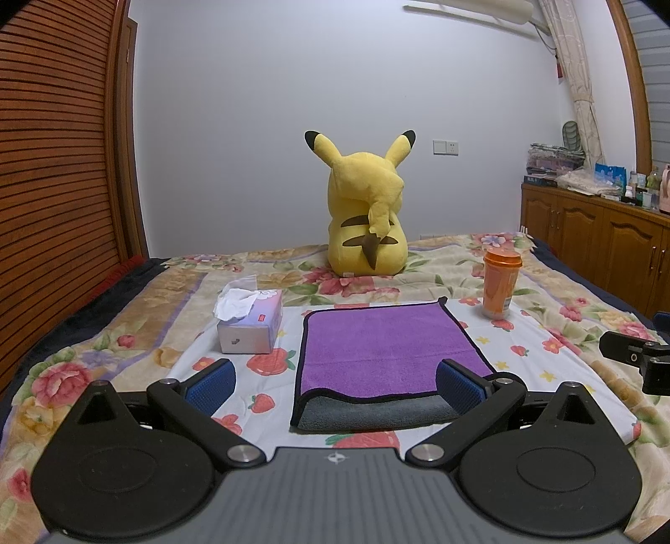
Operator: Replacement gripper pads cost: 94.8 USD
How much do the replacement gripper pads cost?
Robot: The replacement gripper pads cost 94.8 USD.
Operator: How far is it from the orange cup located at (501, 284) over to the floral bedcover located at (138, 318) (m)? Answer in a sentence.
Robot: The distance from the orange cup located at (501, 284) to the floral bedcover located at (138, 318) is 0.785 m.
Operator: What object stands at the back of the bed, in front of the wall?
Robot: It is a large yellow Pikachu plush toy, seen from behind.
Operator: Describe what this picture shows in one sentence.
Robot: A black and grey robotic gripper with blue fingertip pads reaches over a bed with a flowery cover, where a purple cloth, a tissue box, an orange cup and a big yellow plush toy are laid out.
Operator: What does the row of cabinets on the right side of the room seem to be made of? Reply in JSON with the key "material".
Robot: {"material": "wood"}
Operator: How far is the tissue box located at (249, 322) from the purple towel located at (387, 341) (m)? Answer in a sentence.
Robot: The distance of the tissue box located at (249, 322) from the purple towel located at (387, 341) is about 0.234 m.
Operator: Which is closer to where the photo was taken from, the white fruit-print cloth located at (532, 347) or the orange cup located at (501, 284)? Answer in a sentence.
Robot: Comparing how far the white fruit-print cloth located at (532, 347) and the orange cup located at (501, 284) are from the camera, the nearer is the white fruit-print cloth.
